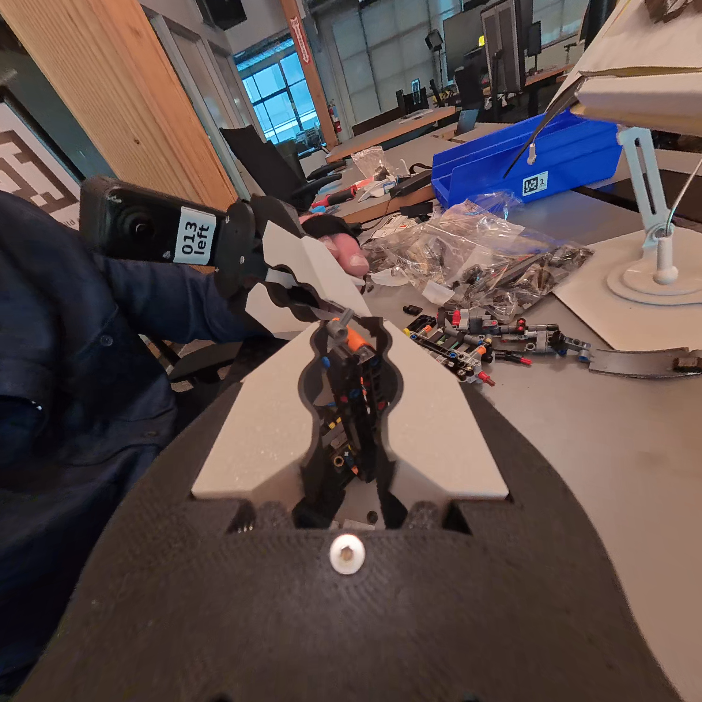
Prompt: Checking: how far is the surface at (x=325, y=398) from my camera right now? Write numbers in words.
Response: Three hundred thirty-three millimetres.

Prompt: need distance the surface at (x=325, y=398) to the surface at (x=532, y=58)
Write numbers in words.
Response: Six thousand four hundred fifty-one millimetres.

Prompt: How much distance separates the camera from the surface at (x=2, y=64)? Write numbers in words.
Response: Two thousand four hundred eighty-four millimetres.

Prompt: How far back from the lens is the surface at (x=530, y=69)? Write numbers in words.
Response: Three thousand eight hundred eighty-six millimetres.

